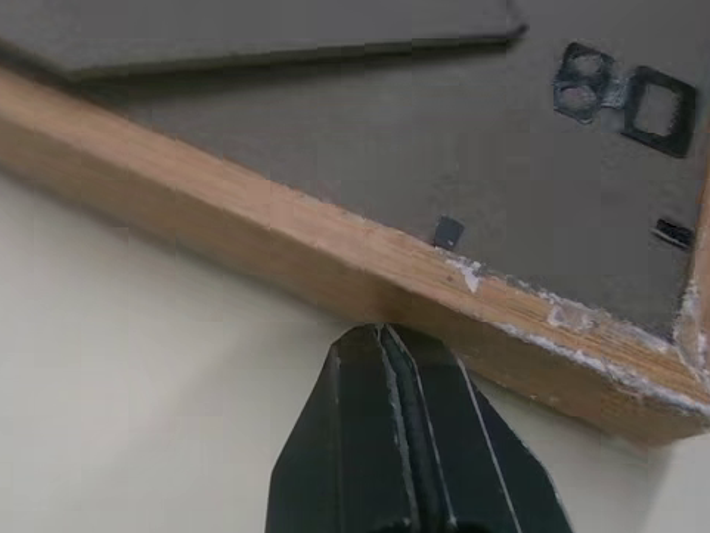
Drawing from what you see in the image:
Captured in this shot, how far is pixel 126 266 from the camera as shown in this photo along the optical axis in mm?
107

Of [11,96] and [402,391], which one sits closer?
[402,391]

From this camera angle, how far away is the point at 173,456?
0.296 ft

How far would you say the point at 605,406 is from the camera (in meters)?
0.094

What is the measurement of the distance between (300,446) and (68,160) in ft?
0.220

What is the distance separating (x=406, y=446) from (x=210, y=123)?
6.7 cm

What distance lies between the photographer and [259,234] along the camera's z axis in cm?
9.5

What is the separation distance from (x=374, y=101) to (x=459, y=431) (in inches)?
2.73

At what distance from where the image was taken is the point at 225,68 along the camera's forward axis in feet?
0.359

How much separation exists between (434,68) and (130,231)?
6.8cm

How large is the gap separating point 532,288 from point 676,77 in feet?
0.219

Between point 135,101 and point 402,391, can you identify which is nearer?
point 402,391

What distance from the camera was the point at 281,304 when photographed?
0.350 feet

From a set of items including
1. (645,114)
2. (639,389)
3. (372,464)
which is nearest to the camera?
(372,464)

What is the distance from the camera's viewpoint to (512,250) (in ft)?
0.320

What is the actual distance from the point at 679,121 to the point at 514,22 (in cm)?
3.9

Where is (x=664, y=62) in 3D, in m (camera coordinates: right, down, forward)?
(0.065, -0.043, 0.129)

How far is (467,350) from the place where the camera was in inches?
3.78

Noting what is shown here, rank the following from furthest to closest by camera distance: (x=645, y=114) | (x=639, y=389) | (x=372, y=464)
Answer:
1. (x=645, y=114)
2. (x=639, y=389)
3. (x=372, y=464)

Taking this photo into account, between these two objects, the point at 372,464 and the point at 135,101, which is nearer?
the point at 372,464

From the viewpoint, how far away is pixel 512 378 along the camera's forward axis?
97 millimetres

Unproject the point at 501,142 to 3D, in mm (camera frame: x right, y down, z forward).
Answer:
(27, -23, 112)

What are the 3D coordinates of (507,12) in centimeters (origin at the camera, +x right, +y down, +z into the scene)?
(3.2, -5.3, 12.7)
